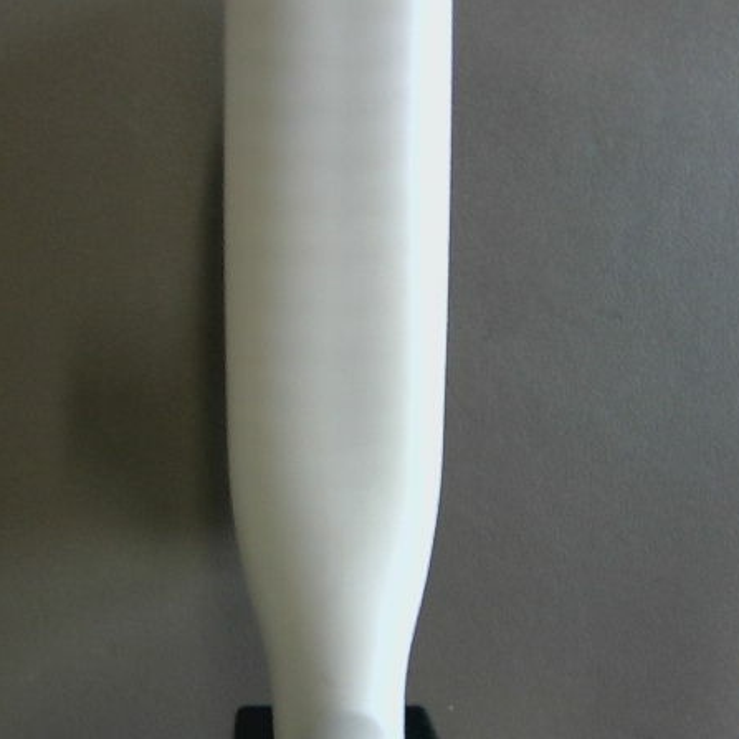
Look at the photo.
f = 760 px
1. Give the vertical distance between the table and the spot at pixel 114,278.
0.0 cm
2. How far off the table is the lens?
19.8 cm
